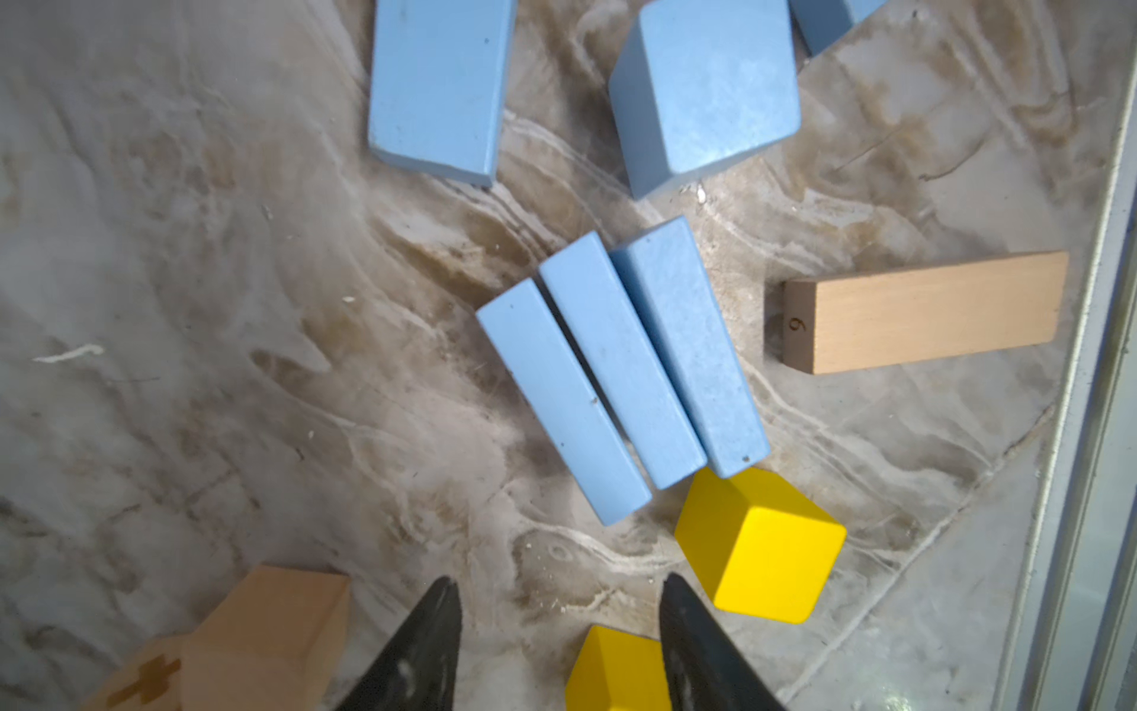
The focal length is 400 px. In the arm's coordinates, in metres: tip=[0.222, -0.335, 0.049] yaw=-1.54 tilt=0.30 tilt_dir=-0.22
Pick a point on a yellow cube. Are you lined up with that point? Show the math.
Yellow cube: at (763, 541)
Where the gripper would land: (554, 511)
Offset right in the picture ≈ 0.053 m
Offset up in the picture ≈ 0.005 m, ignoring height (the point only appears below the landing spot because of the viewpoint)
Picture right, in the arm's axes = (cos(yaw), sin(yaw)) = (cos(-1.54), sin(-1.54)) = (0.031, -1.000)
Picture up, in the arm's axes = (-sin(yaw), cos(yaw)) = (1.000, 0.031)
Move = offset right · picture right + offset up · picture up = 0.053 · (0.031, -1.000) + 0.005 · (1.000, 0.031) = (0.007, -0.053) m
Target = tip + move = (0.222, -0.335) + (0.007, -0.053) = (0.229, -0.388) m
Length of the move = √(0.007² + (-0.053)²) = 0.053 m
Lined up (within 0.02 m)? 0.053 ≥ 0.02, so no
